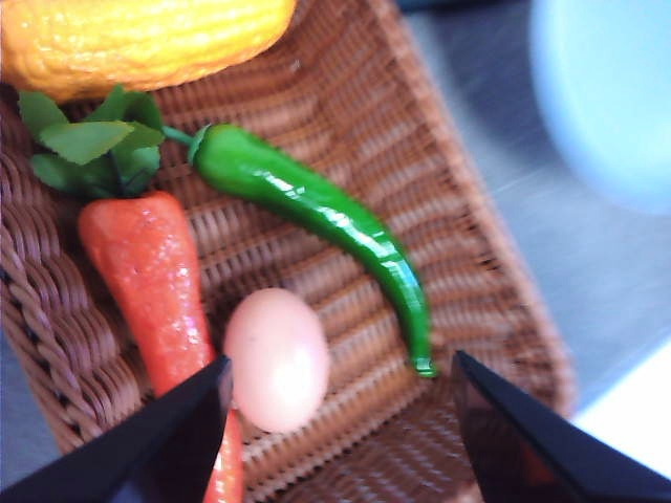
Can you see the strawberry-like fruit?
nope
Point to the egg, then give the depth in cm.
x=275, y=359, 19.0 centimeters
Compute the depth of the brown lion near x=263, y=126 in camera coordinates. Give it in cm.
I can't tell, because I don't see any brown lion.
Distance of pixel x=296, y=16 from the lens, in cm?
~25.9 centimeters
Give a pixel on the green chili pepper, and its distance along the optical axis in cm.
x=315, y=209, 22.2 centimeters
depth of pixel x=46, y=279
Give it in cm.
~16.5 centimeters
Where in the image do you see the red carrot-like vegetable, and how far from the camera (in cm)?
x=147, y=282, 18.3 centimeters
